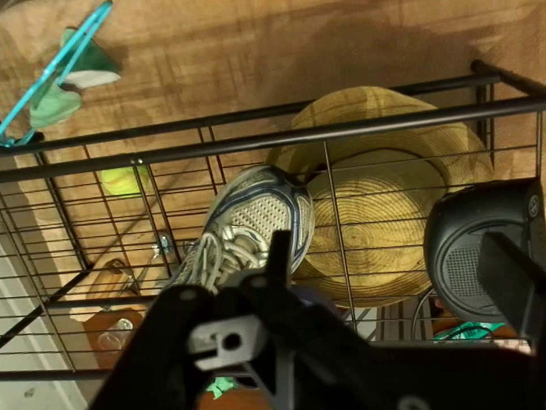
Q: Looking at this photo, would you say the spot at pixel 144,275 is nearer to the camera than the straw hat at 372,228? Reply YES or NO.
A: NO.
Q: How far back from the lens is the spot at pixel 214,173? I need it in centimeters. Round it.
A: 77 centimeters.
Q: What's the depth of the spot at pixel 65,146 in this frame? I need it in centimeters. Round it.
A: 65 centimeters.
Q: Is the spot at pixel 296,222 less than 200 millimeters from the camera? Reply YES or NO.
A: NO.
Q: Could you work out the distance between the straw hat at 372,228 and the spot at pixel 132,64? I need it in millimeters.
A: 507 millimeters.
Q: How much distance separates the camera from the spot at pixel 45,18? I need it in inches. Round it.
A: 29 inches.
